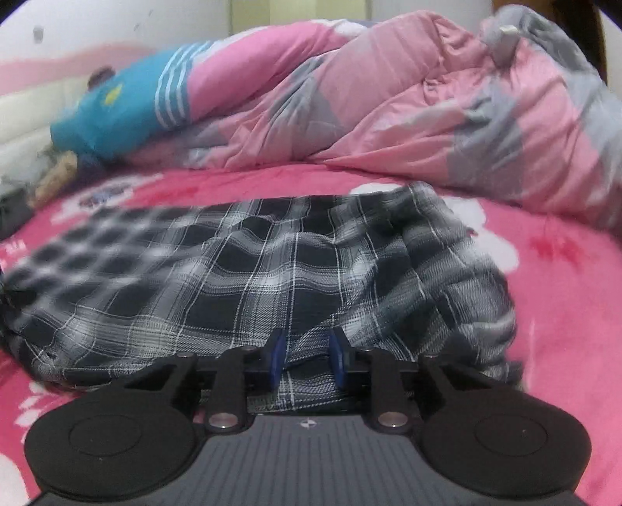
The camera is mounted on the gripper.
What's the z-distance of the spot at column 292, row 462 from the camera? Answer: 1.7 inches.
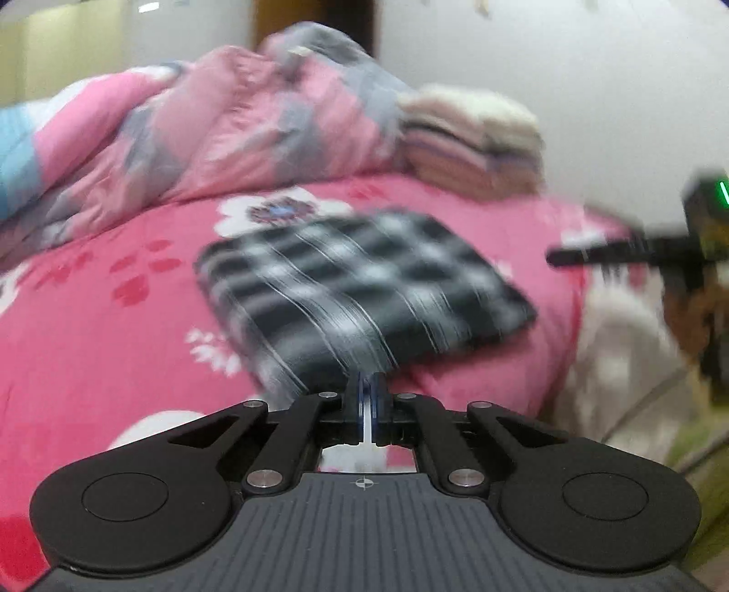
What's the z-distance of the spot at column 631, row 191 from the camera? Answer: 41.6 inches.
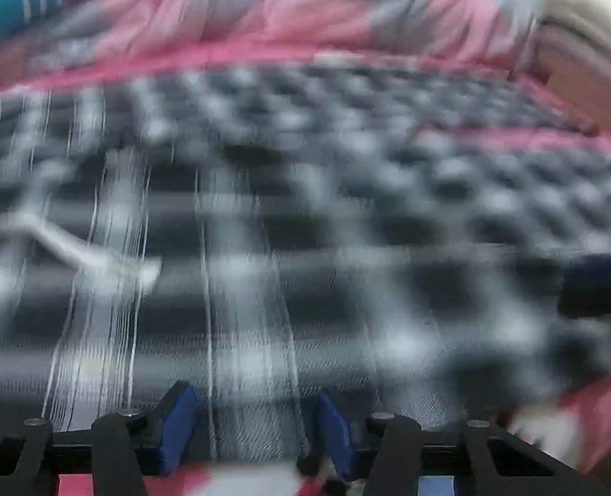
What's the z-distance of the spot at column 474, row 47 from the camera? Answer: 26.7 inches.
